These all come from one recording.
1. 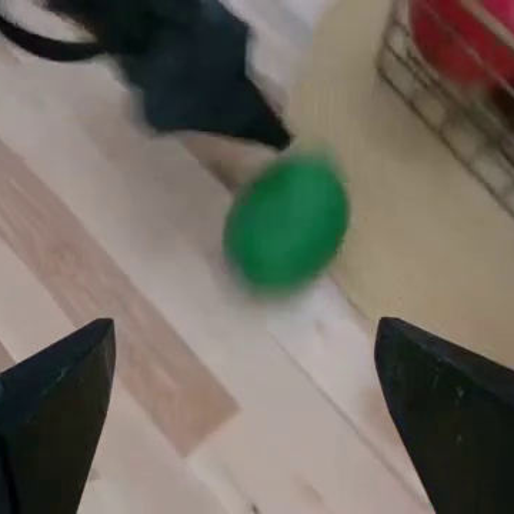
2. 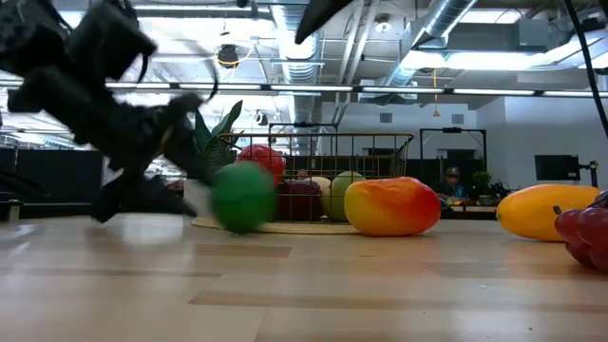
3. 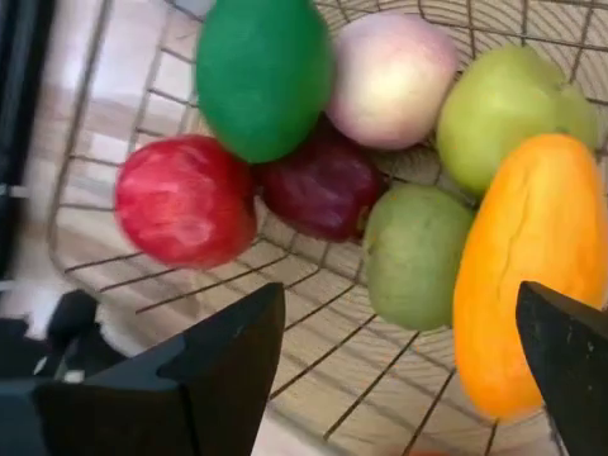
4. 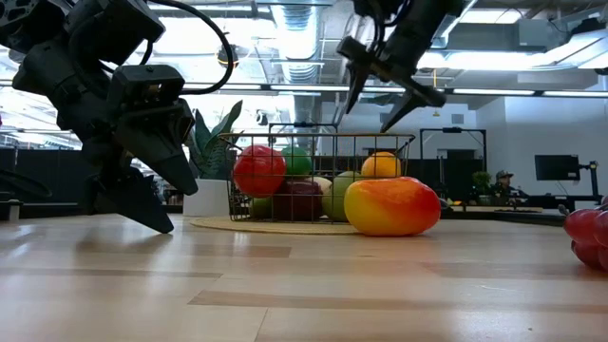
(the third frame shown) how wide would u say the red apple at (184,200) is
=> 0.071 m
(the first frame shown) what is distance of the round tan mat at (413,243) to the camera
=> 0.298 m
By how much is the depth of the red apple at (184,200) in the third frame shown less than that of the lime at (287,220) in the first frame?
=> 0.040 m
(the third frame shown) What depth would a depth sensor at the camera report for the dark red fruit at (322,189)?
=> 0.227 m
